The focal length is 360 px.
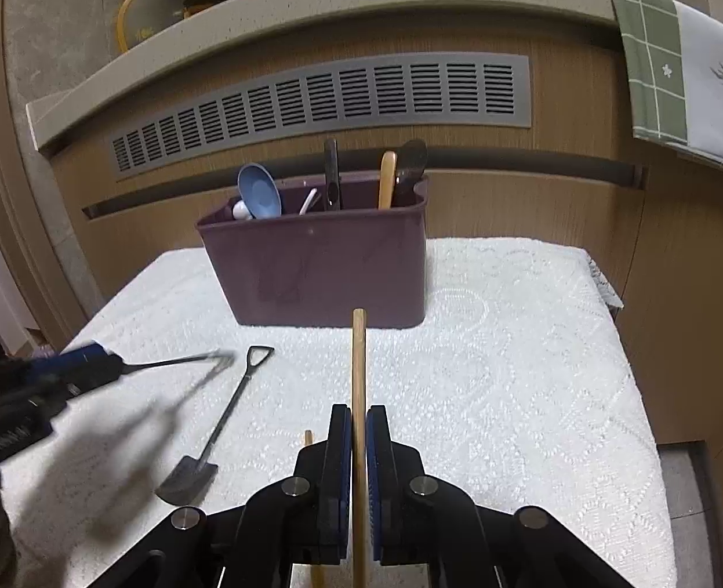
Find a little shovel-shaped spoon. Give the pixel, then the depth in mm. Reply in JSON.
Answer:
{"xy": [189, 479], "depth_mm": 189}

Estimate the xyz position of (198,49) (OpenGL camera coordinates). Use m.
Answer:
(-0.186, 0.290, -0.312)

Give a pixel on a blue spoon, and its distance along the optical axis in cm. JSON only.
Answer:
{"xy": [260, 191], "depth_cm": 31.9}

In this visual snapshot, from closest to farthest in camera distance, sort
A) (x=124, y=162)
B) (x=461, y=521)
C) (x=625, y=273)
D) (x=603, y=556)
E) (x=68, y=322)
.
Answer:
(x=461, y=521) → (x=603, y=556) → (x=625, y=273) → (x=124, y=162) → (x=68, y=322)

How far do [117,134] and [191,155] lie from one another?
0.157 meters

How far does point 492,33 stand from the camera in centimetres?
27.1

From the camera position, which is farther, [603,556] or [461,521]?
[603,556]

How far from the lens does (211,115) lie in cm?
38.2

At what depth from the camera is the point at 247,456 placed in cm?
20.5

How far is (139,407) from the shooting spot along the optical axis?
0.246 meters

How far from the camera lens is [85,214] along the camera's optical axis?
524 mm

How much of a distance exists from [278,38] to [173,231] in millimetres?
329

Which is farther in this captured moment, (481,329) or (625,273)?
(625,273)

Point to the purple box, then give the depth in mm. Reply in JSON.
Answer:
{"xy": [318, 267], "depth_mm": 270}

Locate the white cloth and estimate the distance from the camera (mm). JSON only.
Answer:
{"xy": [505, 370], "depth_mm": 237}

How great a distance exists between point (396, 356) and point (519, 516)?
0.208 m

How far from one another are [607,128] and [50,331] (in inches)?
38.90

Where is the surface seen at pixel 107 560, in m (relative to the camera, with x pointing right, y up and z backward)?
(-0.161, -0.162, -0.132)

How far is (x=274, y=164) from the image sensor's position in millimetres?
412

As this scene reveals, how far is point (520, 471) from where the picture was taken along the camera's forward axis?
172 mm

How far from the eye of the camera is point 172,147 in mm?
416
